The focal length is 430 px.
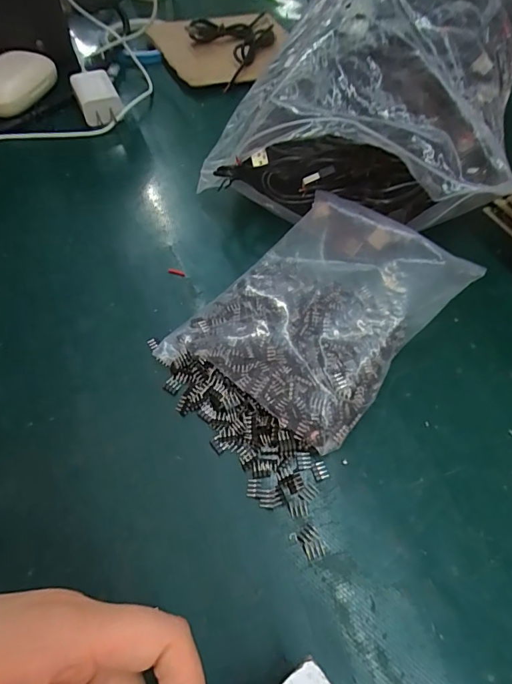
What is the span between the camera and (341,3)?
32.1cm

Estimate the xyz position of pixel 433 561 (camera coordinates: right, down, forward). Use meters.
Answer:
(0.089, 0.110, 0.213)

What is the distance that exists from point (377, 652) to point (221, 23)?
60.5 cm

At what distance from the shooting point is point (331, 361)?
0.834 ft

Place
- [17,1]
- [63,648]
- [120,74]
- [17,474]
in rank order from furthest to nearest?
[120,74], [17,1], [17,474], [63,648]

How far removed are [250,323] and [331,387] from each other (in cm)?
6.4

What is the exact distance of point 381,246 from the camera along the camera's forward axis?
1.022ft

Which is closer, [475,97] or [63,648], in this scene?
[63,648]

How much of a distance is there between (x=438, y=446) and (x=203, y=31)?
50.0 cm

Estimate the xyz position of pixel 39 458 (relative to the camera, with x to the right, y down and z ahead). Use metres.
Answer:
(-0.119, 0.064, 0.233)

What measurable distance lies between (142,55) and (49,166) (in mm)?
195

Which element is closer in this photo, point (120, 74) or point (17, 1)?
point (17, 1)

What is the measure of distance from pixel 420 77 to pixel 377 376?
0.201m

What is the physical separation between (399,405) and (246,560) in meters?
0.125

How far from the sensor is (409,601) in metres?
0.203

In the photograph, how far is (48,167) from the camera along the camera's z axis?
37.4 cm

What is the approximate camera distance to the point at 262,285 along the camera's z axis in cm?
28.8

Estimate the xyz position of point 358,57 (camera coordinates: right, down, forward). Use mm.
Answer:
(72, -199, 301)

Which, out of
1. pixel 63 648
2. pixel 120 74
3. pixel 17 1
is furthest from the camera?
pixel 120 74

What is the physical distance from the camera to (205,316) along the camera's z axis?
284mm

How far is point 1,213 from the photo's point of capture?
340 mm

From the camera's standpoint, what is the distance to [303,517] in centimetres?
22.1
